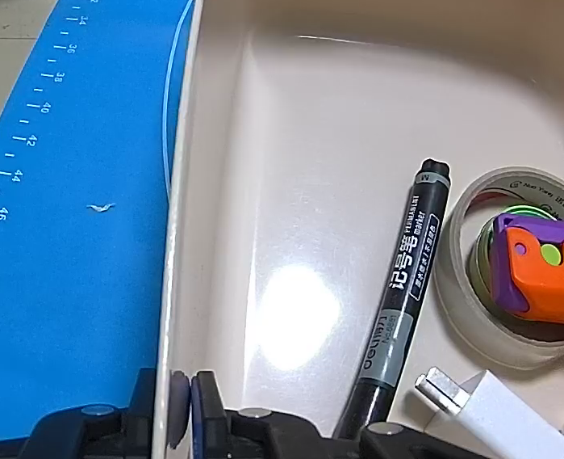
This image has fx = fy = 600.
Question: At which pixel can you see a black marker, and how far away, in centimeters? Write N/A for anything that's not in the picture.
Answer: (401, 293), 23.2 cm

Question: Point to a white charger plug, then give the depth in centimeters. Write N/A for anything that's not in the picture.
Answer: (500, 423), 19.0 cm

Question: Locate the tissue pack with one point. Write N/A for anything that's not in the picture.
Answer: N/A

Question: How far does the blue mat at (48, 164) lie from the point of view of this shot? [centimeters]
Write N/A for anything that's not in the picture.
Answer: 25.5

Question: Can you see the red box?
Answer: No.

